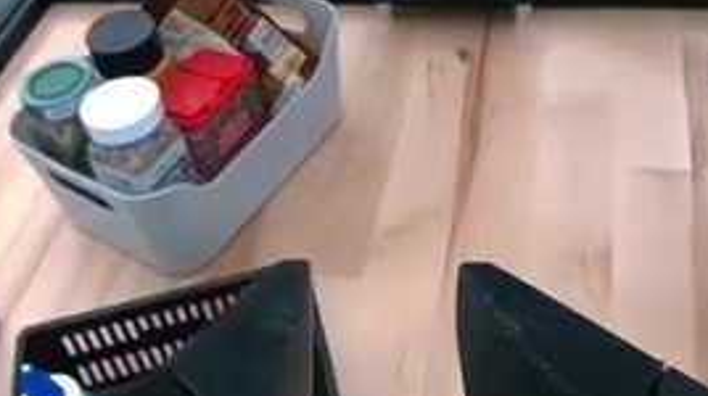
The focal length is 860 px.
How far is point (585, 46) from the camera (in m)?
0.620
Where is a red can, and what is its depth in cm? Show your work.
Position in the image: (212, 101)
Edges: (194, 51), (237, 153)
Span in the image = √((237 − 194)² + (153 − 51)²) = 111 px
Real span ≈ 7.0 cm
Depth = focal length × real span ÷ span in the image = 860 × 7.0 ÷ 111 = 54.2 cm
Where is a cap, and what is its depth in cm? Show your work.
Position in the image: (125, 43)
Edges: (90, 52), (157, 35)
Span in the image = √((157 − 90)² + (52 − 35)²) = 69 px
Real span ≈ 4.1 cm
Depth = focal length × real span ÷ span in the image = 860 × 4.1 ÷ 69 = 51.1 cm
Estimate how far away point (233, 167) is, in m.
0.509
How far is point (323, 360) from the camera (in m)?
0.405
